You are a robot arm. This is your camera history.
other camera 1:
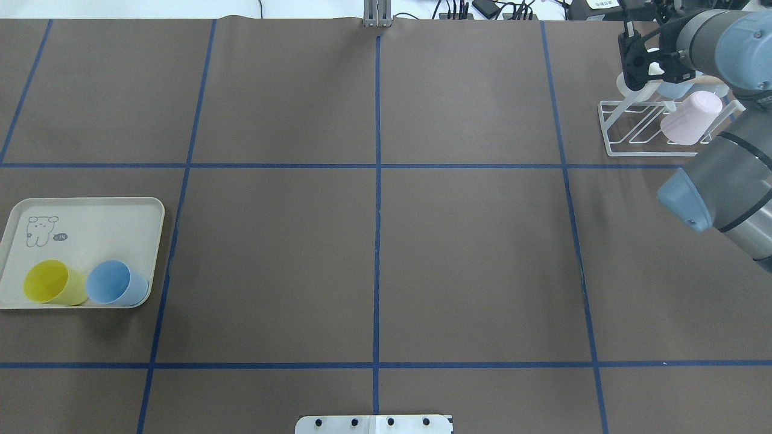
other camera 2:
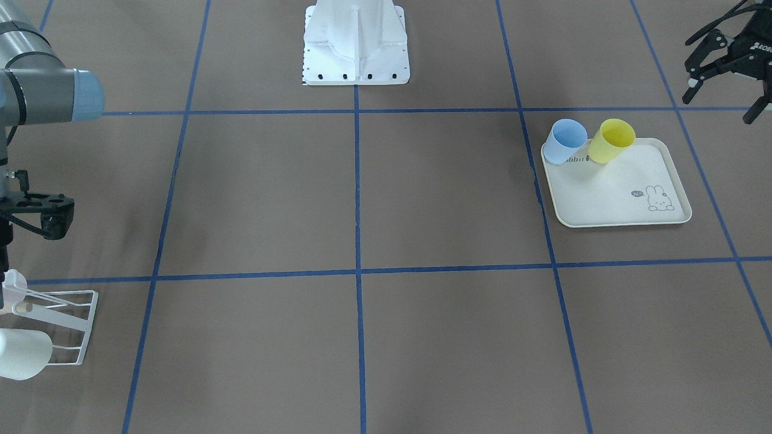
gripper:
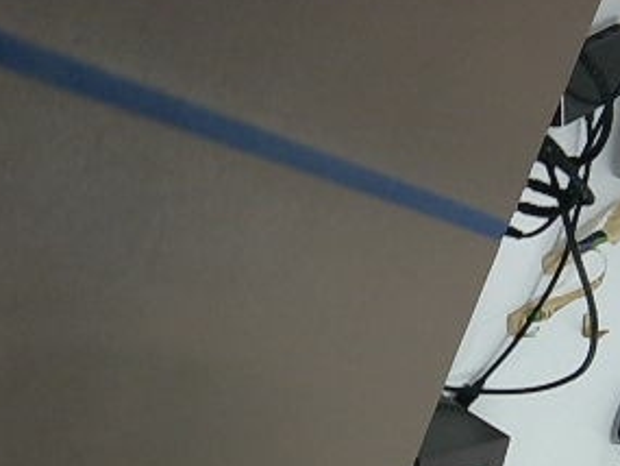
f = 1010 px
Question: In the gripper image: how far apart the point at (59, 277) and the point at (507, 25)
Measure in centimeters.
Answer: around 21.6 cm

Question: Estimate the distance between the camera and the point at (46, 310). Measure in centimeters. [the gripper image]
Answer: around 34.2 cm

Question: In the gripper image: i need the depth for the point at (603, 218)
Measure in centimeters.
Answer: around 70.0 cm

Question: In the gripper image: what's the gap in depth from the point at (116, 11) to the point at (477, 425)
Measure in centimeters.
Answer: around 28.7 cm

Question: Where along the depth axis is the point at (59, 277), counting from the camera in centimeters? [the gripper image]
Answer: around 34.1 cm

